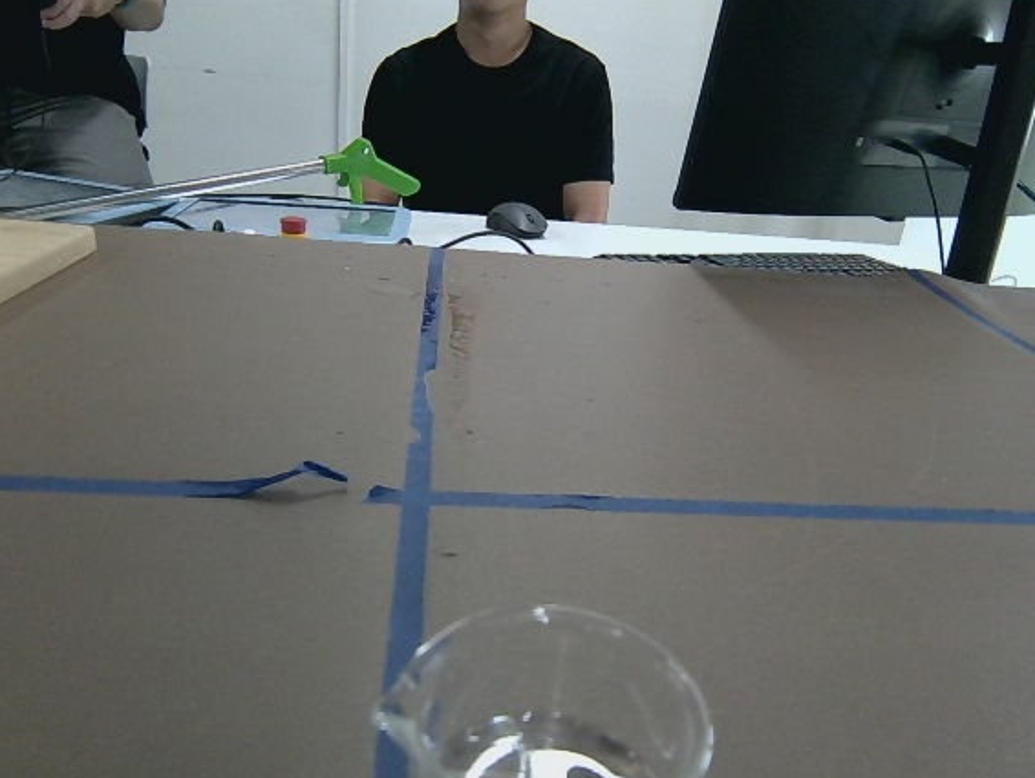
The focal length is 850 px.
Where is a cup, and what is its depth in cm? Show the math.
Location: (542, 720)
Opposite edges: (375, 722), (708, 722)
Apparent span = 708 − 375 = 333 px
Physical span ≈ 8.5 cm
Depth = focal length × physical span ÷ apparent span = 850 × 8.5 ÷ 333 = 21.7 cm
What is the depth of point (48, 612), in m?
0.237
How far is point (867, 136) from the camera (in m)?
0.782
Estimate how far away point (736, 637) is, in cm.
25.4
